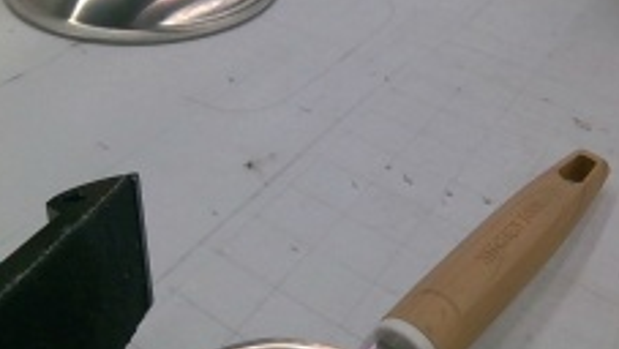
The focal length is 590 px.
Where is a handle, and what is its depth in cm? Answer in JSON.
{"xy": [505, 249], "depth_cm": 17.5}
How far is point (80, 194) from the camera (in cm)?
8.6
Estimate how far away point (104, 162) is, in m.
0.216
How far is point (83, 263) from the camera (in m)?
0.077
